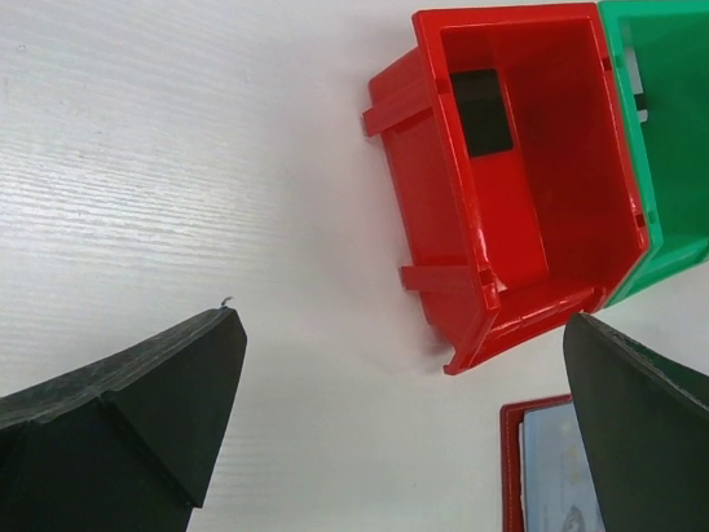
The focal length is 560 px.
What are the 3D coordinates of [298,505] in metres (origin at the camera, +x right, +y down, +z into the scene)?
(-0.028, 0.123, 0.295)

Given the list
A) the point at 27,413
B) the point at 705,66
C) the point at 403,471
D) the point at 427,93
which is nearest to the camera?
the point at 27,413

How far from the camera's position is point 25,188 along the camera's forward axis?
252mm

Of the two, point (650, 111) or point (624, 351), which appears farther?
point (650, 111)

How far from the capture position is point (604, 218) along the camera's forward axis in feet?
1.022

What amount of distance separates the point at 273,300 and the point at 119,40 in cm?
14.0

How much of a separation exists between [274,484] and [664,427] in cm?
24.1

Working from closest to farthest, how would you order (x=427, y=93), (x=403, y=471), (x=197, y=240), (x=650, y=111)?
(x=427, y=93)
(x=197, y=240)
(x=403, y=471)
(x=650, y=111)

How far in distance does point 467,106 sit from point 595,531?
29.9 centimetres

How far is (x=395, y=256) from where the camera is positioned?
0.321 m

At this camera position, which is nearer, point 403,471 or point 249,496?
point 249,496

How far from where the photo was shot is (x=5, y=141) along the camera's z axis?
24.9 cm

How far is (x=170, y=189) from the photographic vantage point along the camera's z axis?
274 millimetres

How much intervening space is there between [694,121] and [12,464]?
1.382 ft

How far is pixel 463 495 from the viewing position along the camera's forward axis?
336 mm

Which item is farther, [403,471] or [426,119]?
[403,471]

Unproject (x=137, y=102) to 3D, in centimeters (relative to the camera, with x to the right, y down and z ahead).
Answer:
(-9.9, -7.5, 27.0)

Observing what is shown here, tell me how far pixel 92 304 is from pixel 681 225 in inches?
15.11

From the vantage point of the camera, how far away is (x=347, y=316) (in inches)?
12.14

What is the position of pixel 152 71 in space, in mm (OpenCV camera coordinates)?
(-94, -91, 272)

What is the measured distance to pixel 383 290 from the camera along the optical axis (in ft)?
1.041

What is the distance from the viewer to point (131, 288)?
267 millimetres

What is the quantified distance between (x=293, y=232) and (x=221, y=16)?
4.43 inches
